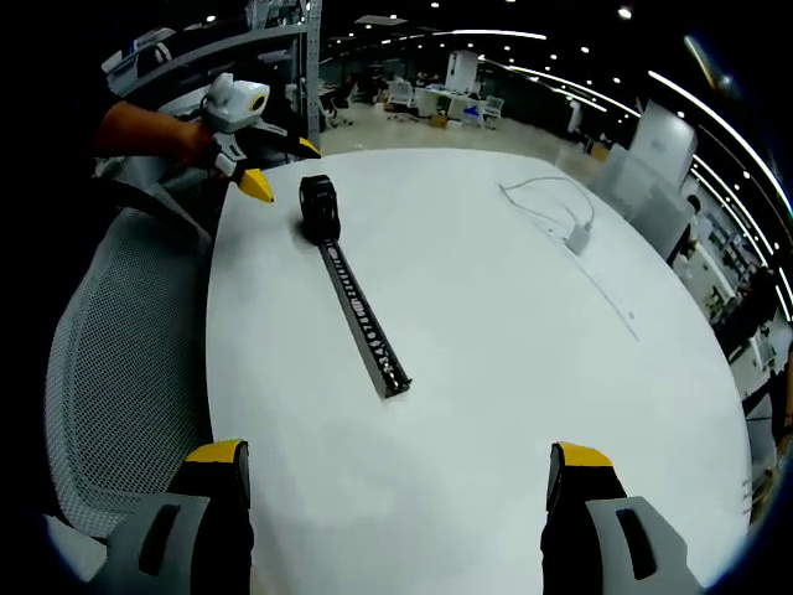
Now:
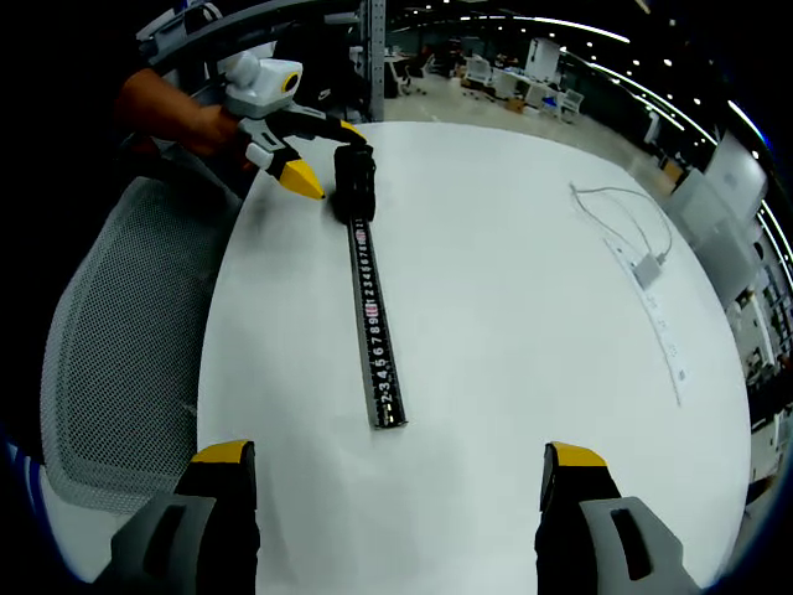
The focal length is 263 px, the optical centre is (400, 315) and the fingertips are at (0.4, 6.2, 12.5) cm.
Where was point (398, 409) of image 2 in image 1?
[400, 373]
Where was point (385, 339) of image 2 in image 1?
[375, 324]
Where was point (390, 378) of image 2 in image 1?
[387, 353]
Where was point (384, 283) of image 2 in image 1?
[363, 286]
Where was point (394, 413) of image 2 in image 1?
[397, 378]
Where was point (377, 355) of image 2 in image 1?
[371, 338]
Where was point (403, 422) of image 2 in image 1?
[406, 382]
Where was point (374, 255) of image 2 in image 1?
[349, 265]
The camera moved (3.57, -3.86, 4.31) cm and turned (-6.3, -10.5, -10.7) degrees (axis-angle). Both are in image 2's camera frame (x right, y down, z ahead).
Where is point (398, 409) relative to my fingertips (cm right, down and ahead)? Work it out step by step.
Match in image 1: (400, 373)
Lens distortion: small
With the camera's turn undone = (400, 373) rotated by (6.3, 10.5, 10.7) degrees = (440, 347)
Disparity in y = 347 - 409 = -62 px
Pixels from centre = 347 - 315 = 32 px
Depth = (focal length * move down - pixels from centre * move ahead) / disparity = (263 * (-3.86) - 32 * 4.31) / (-62) = (-1015.18 - 137.92) / (-62) = -1153.1 / (-62) = 18.6 cm
Right of the camera ~ -0.1 cm
Down from the camera ~ 7.0 cm
From the fingertips = (right, down, depth) - fingertips = (-0.1, 7.0, 18.6) - (0.4, 6.2, 12.5) = (-0.5, 0.8, 6.1) cm
Between the fingers? no
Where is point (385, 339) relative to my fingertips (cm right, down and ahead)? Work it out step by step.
Match in image 1: (375, 324)
Lens distortion: small
With the camera's turn undone = (375, 324) rotated by (6.3, 10.5, 10.7) degrees = (425, 295)
Disparity in y = 295 - 339 = -44 px
Pixels from centre = 295 - 315 = -20 px
Depth = (focal length * move down - pixels from centre * move ahead) / disparity = (263 * (-3.86) - (-20) * 4.31) / (-44) = (-1015.18 - (-86.2)) / (-44) = -928.98 / (-44) = 21.1 cm
Right of the camera = (x - centre x) * depth / focal length = (385 - 400) * 21.1 / 263 = -1.2 cm
Down from the camera = (y - centre y) * depth / focal length = (339 - 315) * 21.1 / 263 = 1.9 cm
From the fingertips = (right, down, depth) - fingertips = (-1.2, 1.9, 21.1) - (0.4, 6.2, 12.5) = (-1.6, -4.3, 8.6) cm
Between the fingers? no
